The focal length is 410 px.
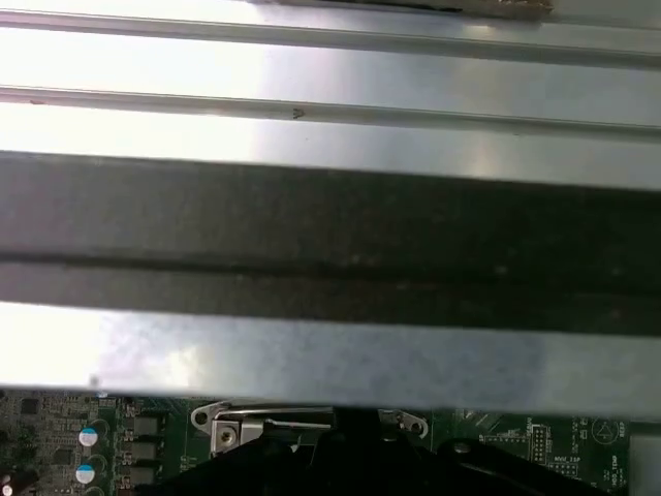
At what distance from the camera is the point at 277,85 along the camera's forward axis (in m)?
0.210

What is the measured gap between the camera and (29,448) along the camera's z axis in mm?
175

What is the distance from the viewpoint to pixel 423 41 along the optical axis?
21.3cm

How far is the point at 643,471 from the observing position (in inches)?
7.64

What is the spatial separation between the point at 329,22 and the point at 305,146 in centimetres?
6.7

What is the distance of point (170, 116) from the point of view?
209 millimetres

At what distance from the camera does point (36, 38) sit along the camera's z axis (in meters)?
0.207

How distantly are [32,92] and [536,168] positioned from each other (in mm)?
260

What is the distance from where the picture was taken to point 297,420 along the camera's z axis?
0.175m

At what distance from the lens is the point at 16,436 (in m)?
0.175

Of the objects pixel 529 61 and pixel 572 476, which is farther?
pixel 529 61

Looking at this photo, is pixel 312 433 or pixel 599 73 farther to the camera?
pixel 599 73

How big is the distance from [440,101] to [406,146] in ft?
0.097

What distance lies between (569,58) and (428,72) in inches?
3.01

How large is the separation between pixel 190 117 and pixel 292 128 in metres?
0.053

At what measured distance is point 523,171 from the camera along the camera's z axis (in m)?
0.209

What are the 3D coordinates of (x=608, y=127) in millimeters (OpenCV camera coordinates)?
(146, -65, 211)

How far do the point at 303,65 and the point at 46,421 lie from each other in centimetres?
20.5

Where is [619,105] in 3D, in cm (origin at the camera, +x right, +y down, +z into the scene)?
(15.2, -7.7, 21.2)

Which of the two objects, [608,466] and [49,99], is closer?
[608,466]

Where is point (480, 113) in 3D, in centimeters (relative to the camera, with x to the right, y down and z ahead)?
(7.9, -7.2, 21.1)
